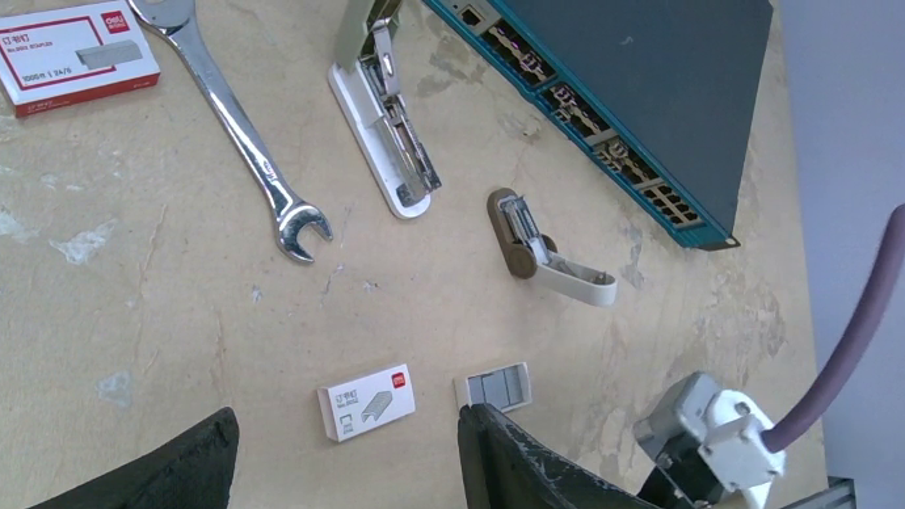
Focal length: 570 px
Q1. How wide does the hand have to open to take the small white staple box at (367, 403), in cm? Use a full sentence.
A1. To fit around the small white staple box at (367, 403), the fingers should spread 3.0 cm.

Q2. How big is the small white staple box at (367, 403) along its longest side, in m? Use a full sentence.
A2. Tip to tip, the small white staple box at (367, 403) measures about 0.056 m.

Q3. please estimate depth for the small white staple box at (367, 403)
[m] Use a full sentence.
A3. From the lens, the small white staple box at (367, 403) is about 0.323 m away.

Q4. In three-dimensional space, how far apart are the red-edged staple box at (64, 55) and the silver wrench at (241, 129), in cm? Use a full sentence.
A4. Between the red-edged staple box at (64, 55) and the silver wrench at (241, 129), the distance is 8.8 cm.

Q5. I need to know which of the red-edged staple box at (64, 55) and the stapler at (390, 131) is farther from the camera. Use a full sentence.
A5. Between the red-edged staple box at (64, 55) and the stapler at (390, 131), the object deeper in the scene is the stapler.

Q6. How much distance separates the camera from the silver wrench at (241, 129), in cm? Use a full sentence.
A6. From where the picture was taken, the silver wrench at (241, 129) is about 30.8 cm away.

